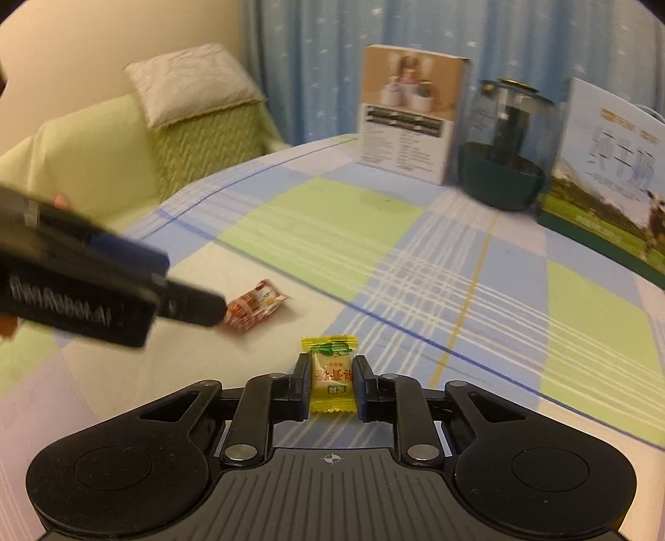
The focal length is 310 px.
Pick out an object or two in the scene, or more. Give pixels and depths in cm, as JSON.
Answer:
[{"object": "yellow-wrapped candy", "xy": [330, 376], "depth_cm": 13.7}]

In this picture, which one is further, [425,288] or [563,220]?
[563,220]

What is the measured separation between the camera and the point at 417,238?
285 millimetres

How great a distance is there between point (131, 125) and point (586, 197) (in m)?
1.25

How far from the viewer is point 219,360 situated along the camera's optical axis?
0.589ft

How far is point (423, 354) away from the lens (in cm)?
18.6

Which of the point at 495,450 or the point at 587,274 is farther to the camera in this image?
the point at 587,274

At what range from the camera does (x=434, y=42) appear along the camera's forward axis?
0.56m

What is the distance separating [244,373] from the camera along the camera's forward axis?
6.83 inches

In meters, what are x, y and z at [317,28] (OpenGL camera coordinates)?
(-0.051, 0.905, -0.806)

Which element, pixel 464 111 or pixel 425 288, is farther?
pixel 464 111

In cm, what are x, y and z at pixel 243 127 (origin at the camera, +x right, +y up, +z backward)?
(-31.4, 57.0, -97.7)

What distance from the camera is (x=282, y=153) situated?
47.2 cm

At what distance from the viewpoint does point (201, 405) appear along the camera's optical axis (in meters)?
0.07

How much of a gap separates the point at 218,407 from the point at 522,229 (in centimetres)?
36.4

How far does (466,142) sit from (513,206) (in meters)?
0.10

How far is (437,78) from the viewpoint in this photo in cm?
31.2

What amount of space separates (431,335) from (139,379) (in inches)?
7.56
